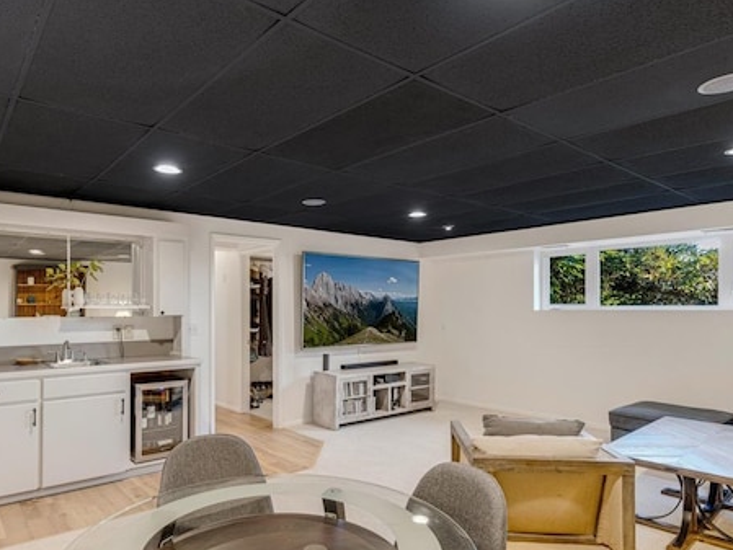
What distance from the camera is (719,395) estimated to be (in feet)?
16.3

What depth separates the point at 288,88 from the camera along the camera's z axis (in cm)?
206

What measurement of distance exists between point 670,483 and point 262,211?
417 centimetres

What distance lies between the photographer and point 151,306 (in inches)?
168

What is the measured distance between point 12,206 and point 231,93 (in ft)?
8.52

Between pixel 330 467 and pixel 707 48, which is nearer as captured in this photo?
pixel 707 48

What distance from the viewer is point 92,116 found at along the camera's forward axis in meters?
2.27

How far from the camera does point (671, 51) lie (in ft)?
6.23

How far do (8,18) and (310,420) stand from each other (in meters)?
5.09

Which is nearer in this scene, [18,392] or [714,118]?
[714,118]

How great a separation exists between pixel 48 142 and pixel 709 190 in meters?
4.80

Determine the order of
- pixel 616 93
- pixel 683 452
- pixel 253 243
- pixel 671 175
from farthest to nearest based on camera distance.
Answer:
pixel 253 243
pixel 671 175
pixel 683 452
pixel 616 93

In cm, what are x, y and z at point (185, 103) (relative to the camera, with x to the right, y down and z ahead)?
(-82, -77, 217)

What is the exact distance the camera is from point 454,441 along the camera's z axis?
283 centimetres

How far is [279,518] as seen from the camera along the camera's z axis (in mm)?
1856

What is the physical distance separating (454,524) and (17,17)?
7.33 ft

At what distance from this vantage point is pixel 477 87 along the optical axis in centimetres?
213

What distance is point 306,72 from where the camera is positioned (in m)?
1.93

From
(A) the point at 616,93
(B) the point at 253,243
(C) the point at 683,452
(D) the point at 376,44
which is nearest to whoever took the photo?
(D) the point at 376,44

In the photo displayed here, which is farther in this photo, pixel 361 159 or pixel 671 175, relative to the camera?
pixel 671 175

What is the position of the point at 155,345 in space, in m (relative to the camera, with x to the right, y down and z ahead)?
(-2.08, 0.69, 4.58)

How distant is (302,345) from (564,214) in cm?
318

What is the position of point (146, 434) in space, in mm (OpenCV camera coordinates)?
(-1909, 1385, 3981)
